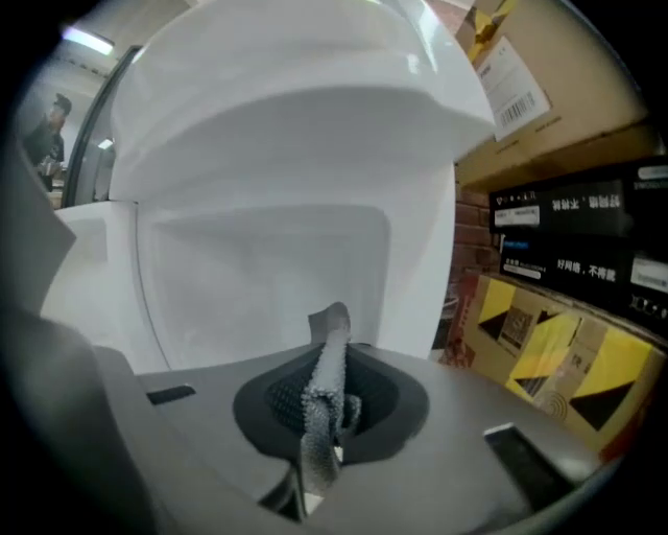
How far away from the viewer does point x=272, y=294 sit? (in cm) Just the number.
26.2
Figure out whether point x=363, y=357 or the cabinet at x=266, y=277 is nearer the camera.
point x=363, y=357
Camera distance of point x=333, y=245? (in cm) Just the number.
24.7
Is point x=460, y=186 out past 60 centimetres from the camera?
No.
Compute the depth of point x=227, y=350 in camera coordinates. (in cm) Just the number.
22.3
So how far away from us is point x=282, y=316 in this picture? (in cm) Just the number.
26.8
Estimate how far from the lens point x=350, y=386 is. (in cm) Just the number.
8.3
What is the Euclidean distance between the cabinet at x=266, y=277 and point x=350, y=386? (in cm) Just the number.
22.3
